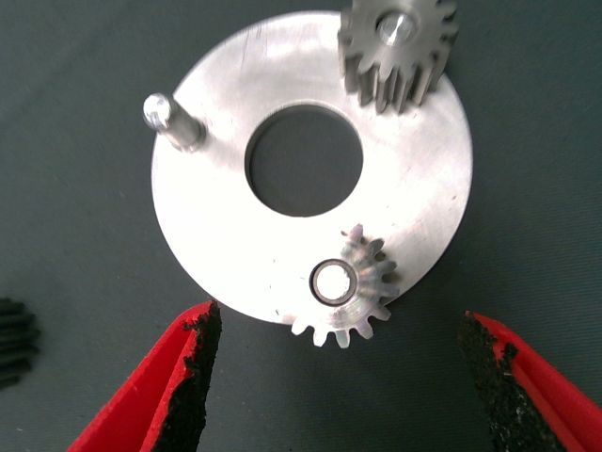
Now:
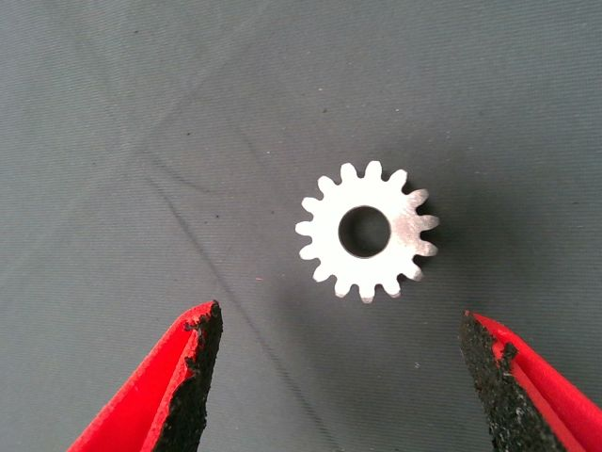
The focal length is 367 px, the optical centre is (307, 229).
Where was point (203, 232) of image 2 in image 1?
out of view
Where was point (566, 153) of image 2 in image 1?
[119, 278]
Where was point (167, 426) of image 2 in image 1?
on the gripper
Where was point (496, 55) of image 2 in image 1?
[77, 212]
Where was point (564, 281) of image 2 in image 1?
[123, 370]
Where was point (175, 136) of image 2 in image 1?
out of view
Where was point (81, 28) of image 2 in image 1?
out of view
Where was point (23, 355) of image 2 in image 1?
out of view
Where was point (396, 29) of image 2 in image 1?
[18, 196]
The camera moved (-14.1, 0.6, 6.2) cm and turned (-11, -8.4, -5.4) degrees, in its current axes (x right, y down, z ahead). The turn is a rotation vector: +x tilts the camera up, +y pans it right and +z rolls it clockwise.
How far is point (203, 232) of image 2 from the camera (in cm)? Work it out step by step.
In image 1: out of view, so can't triangulate
Estimated depth: about 14.8 cm
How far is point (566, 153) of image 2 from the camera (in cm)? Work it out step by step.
In image 1: (119, 278)
Lens distortion: small
Without the rotation = (119, 278) rotated by (11, 8.4, 5.4) degrees = (183, 192)
Parallax in x = 183 - 566 = -383 px
Pixels from centre = 183 - 307 = -124 px
Depth = (focal length * move right - pixels from centre * move ahead) / parallax = (367 * (-14.1) - (-124) * 6.2) / (-383) = (-5174.7 - (-768.8)) / (-383) = -4405.9 / (-383) = 11.5 cm
